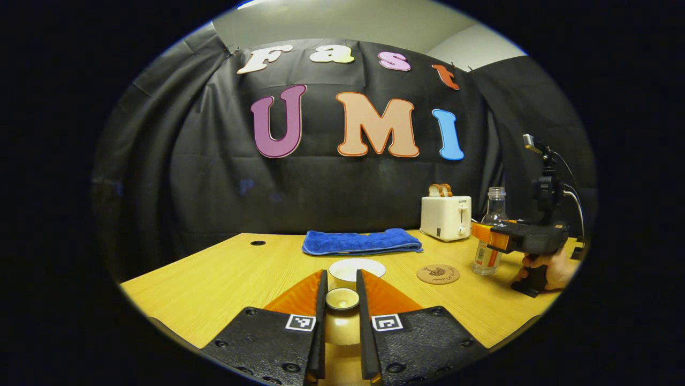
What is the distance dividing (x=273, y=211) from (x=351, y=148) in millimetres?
408

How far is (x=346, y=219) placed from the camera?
0.659m

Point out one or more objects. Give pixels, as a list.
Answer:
- small lid (342,298)

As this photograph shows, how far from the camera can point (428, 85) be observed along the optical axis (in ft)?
2.110

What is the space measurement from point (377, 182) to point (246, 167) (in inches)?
20.87

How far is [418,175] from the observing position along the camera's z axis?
65.8cm

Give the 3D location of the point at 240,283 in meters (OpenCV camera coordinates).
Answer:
(-0.191, 0.182, 0.237)

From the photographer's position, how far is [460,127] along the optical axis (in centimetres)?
66.0

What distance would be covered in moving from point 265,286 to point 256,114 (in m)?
0.699

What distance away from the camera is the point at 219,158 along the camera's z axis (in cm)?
58.0

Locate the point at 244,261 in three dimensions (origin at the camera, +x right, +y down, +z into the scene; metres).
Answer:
(-0.248, 0.184, 0.355)

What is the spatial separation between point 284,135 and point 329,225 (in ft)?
1.405

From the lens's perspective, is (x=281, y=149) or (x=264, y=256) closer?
(x=264, y=256)

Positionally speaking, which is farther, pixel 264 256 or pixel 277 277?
pixel 264 256

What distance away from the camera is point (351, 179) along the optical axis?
2.091 ft

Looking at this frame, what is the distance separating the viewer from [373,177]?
2.103 ft

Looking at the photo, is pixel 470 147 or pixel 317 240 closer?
pixel 317 240

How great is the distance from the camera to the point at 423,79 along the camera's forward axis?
2.102 feet
